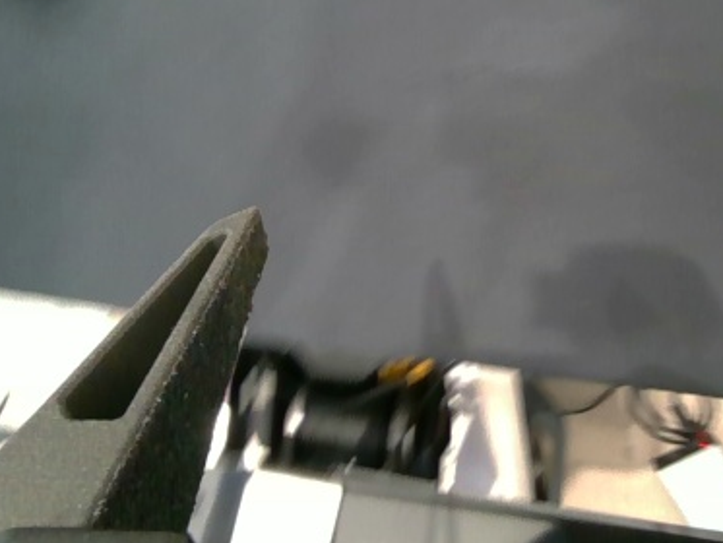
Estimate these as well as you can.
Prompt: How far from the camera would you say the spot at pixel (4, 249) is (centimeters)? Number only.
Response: 34.0

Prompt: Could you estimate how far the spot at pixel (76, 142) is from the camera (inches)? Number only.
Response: 12.7

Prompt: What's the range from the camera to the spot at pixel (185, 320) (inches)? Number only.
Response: 3.9

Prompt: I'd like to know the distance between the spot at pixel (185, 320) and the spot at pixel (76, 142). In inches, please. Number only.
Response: 10.2

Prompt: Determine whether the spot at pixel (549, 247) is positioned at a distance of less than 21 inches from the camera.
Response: Yep.

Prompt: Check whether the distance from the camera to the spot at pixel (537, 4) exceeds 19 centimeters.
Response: Yep.

